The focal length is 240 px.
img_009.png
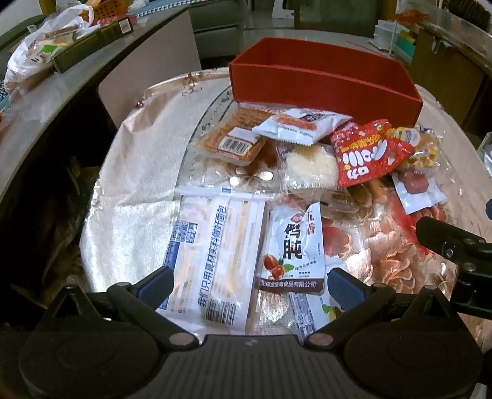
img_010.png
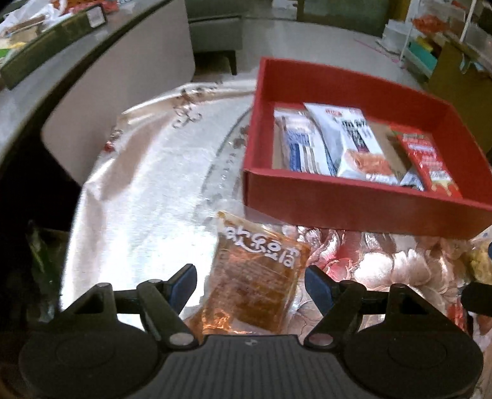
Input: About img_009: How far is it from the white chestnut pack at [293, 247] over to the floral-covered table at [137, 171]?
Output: 0.216 meters
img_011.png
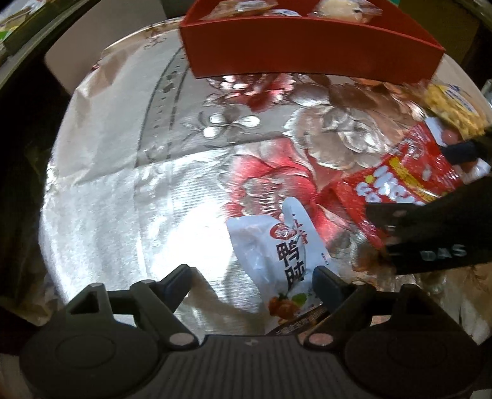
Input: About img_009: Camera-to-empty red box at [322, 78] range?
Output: 0.277 meters
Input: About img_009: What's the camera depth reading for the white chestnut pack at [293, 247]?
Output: 0.215 meters
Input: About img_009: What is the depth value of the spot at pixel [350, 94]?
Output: 0.277 meters
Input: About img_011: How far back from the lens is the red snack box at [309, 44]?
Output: 0.187 meters
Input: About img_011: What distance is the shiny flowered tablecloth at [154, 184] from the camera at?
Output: 0.185 meters
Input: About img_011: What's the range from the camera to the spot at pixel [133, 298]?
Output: 0.081 meters
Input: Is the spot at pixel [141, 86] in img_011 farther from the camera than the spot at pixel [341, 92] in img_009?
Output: no
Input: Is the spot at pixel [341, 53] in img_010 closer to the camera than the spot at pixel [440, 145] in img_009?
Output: no
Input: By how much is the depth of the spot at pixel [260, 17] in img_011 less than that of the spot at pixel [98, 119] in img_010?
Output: 0.068 meters
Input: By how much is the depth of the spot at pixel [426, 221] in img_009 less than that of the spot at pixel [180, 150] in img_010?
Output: 0.142 meters
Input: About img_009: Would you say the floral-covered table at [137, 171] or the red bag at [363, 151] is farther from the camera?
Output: the floral-covered table
